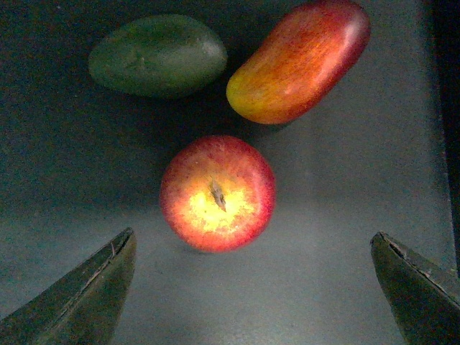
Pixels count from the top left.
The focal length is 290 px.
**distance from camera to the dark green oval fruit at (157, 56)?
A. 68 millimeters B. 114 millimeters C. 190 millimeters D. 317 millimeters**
C

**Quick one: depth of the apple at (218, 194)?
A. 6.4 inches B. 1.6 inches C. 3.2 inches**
A

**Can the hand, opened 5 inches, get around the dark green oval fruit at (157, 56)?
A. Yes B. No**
A

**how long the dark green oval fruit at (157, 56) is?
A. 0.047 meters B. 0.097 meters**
B

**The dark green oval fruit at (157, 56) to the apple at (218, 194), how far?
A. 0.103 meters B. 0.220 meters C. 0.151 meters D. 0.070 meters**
A

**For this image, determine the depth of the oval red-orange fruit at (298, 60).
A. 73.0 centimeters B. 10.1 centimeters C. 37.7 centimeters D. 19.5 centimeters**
D

